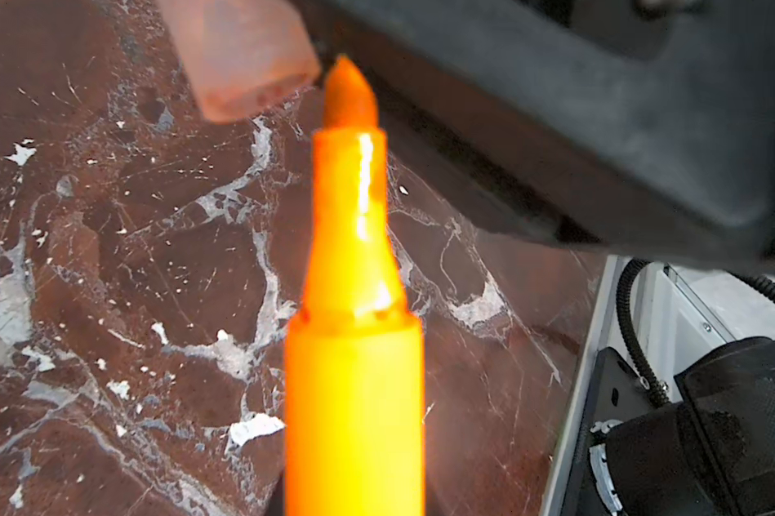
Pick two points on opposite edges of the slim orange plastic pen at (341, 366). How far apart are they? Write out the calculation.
True size ≈ 1.5 cm
Edge pixels: (284, 366), (424, 366)
Size in the image = 424 − 284 = 140 px
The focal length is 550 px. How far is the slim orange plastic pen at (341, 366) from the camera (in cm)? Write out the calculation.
Depth = focal length × true size / size in the image = 550 × 1.5 / 140 = 5.9 cm
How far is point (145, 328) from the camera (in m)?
0.242
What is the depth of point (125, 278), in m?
0.249
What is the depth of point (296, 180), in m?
0.345
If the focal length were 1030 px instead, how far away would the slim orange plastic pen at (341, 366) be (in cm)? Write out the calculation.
Depth = focal length × true size / size in the image = 1030 × 1.5 / 140 = 11.0 cm
